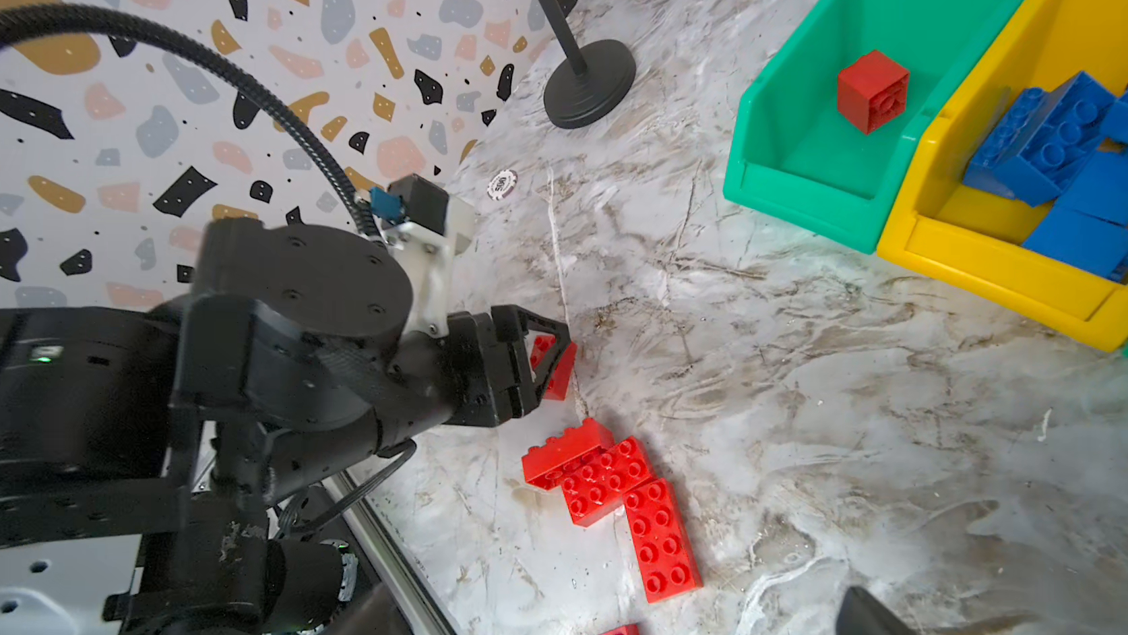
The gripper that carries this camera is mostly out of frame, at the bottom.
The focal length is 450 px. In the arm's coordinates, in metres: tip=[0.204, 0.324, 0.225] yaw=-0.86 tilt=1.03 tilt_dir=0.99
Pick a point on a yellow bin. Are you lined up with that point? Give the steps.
Yellow bin: at (1108, 12)
Where the gripper would land if lowered vertically: (767, 625)
Offset right in the image ~ 0.242 m
Offset up in the image ~ 0.286 m
Image right, in the arm's axes = (cos(yaw), sin(yaw)) = (cos(-0.86), sin(-0.86)) = (0.652, -0.758)
Image up, in the arm's axes = (-sin(yaw), cos(yaw)) = (0.758, 0.652)
Move = offset right * image right + offset up * image up = 0.242 * (0.652, -0.758) + 0.286 * (0.758, 0.652) = (0.375, 0.003) m
New position = tip + move = (0.204, 0.324) + (0.375, 0.003) = (0.579, 0.327) m
Length of the move = sqrt(0.375**2 + 0.003**2) = 0.375 m
Lined up (within 0.02 m)? 0.375 >= 0.02, so no
